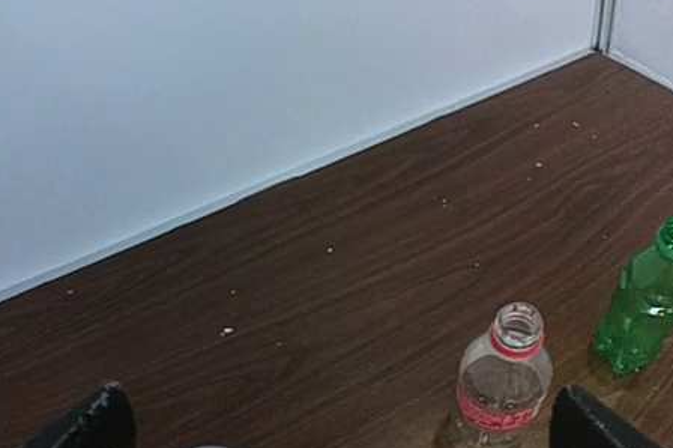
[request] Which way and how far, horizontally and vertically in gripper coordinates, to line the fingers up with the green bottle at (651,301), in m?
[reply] You'd move 0.224 m right and 0.133 m down.
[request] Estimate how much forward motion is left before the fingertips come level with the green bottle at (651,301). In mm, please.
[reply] 177 mm along the approach axis.
